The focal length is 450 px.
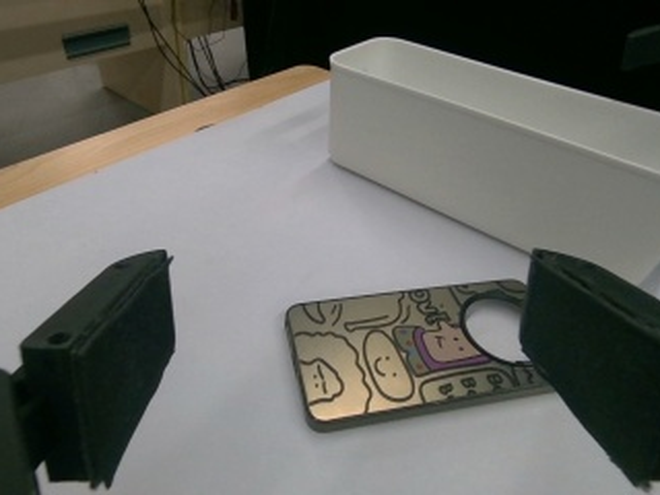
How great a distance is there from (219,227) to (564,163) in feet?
0.766

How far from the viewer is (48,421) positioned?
2.53 inches

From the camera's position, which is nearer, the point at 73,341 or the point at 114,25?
the point at 73,341

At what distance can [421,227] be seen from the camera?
35.1 cm

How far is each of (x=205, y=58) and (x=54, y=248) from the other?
1450mm

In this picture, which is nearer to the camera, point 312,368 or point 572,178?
point 312,368

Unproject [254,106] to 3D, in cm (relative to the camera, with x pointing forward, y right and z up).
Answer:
(52.6, -9.0, 16.8)

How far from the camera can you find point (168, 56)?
142.9cm

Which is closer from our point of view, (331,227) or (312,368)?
(312,368)

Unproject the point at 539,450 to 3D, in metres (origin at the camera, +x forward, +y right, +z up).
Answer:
(0.225, 0.102, -0.099)

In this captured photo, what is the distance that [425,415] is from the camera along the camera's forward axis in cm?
23.2

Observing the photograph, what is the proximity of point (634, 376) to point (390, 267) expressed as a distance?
24.4cm

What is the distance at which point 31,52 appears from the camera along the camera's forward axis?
3.774ft

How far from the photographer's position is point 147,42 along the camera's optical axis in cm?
135.9

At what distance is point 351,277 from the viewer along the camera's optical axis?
0.995ft

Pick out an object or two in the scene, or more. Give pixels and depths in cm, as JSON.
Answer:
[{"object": "card", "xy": [417, 349], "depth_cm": 25.0}, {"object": "bin", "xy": [524, 145], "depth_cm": 29.2}]

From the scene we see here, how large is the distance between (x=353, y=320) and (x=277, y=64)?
1.189m

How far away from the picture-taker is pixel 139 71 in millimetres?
1609
